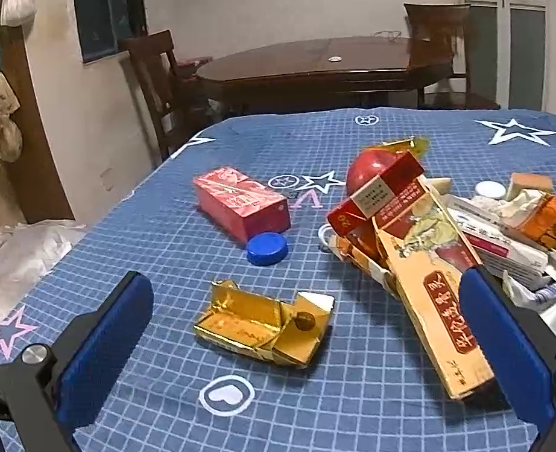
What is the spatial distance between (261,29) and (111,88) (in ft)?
3.19

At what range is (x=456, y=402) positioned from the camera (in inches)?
7.22

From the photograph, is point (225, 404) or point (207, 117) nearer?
point (225, 404)

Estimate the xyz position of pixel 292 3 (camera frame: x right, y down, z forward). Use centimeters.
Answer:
(6.3, -129.3, 190.0)

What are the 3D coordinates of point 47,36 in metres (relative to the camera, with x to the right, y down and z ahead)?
(-0.961, -0.717, 1.152)

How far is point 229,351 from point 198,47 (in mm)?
2297

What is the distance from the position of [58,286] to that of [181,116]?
182.0 cm

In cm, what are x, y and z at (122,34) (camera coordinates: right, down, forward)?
(-89.1, -101.8, 172.8)

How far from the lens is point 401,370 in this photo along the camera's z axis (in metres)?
0.21

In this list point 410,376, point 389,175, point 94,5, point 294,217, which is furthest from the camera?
point 94,5

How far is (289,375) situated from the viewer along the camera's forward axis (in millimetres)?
225

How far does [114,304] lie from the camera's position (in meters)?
0.09

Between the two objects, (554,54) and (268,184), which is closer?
(268,184)

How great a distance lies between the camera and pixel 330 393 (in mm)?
211

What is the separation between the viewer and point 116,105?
5.562 ft

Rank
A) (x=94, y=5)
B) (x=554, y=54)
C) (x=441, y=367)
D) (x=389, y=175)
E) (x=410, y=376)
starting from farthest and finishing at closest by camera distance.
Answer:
(x=554, y=54), (x=94, y=5), (x=389, y=175), (x=410, y=376), (x=441, y=367)

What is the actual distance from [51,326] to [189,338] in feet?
0.45

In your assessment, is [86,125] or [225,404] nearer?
[225,404]

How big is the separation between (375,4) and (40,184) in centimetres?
197.8

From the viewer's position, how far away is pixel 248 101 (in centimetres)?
118.8

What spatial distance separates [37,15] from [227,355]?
4.962ft

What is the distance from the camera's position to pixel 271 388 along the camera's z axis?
0.22 metres

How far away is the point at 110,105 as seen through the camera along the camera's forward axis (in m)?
1.64
